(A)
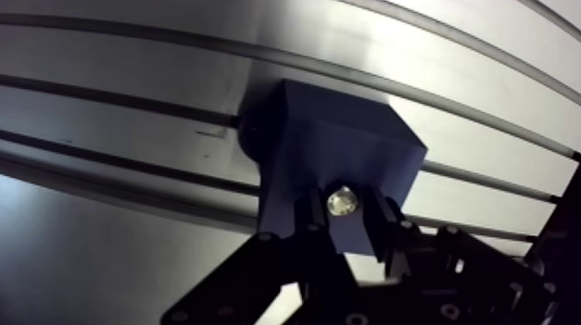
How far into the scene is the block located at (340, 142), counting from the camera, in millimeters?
170 millimeters
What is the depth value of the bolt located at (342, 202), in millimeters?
180 millimeters
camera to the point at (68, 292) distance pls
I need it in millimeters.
300 millimeters
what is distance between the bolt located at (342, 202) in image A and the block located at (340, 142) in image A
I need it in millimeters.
32 millimeters
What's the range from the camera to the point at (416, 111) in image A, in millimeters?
238 millimeters
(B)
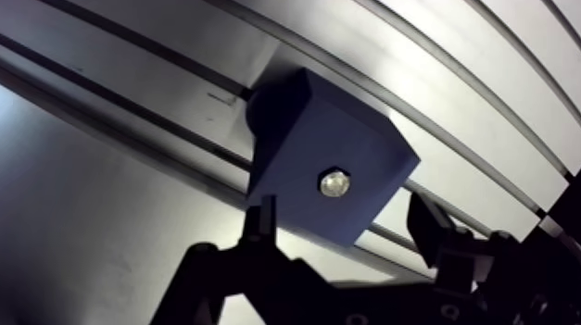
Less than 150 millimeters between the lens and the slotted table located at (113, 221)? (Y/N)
N
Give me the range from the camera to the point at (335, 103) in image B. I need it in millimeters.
190 millimeters
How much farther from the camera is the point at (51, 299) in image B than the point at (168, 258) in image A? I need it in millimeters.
56 millimeters
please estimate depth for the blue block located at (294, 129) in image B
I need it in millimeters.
185 millimeters
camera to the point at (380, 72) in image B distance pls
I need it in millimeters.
241 millimeters
